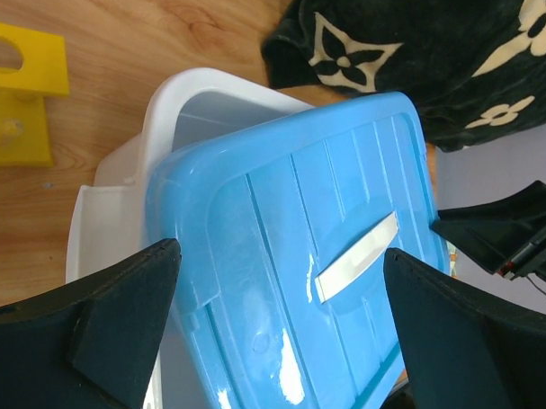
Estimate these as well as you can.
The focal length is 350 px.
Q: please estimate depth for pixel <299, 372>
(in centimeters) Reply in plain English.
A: The depth of pixel <299, 372> is 22.1 centimeters.
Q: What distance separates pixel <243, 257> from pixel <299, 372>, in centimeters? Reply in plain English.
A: The distance separating pixel <243, 257> and pixel <299, 372> is roughly 8.8 centimeters.
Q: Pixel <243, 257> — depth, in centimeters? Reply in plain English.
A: The estimated depth of pixel <243, 257> from the camera is 19.5 centimeters.
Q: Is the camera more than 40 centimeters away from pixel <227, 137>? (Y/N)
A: N
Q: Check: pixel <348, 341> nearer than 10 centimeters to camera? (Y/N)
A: N
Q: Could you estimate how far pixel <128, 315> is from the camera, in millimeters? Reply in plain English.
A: From where the picture was taken, pixel <128, 315> is about 103 millimeters away.
